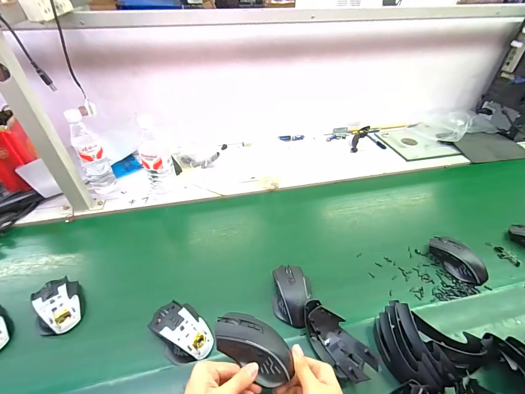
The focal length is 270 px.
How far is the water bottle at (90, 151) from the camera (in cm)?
69.6
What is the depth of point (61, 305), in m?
0.467
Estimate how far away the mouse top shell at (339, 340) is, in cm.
42.5
